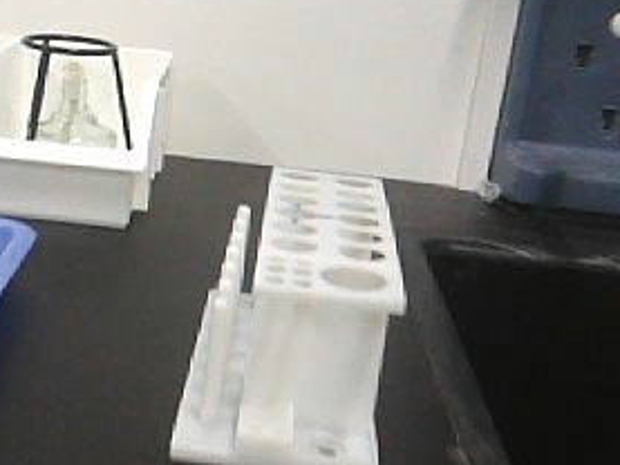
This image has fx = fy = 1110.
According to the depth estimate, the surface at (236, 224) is 692 mm from the camera.
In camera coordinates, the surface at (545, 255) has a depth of 943 mm.
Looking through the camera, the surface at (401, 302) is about 505 mm away.
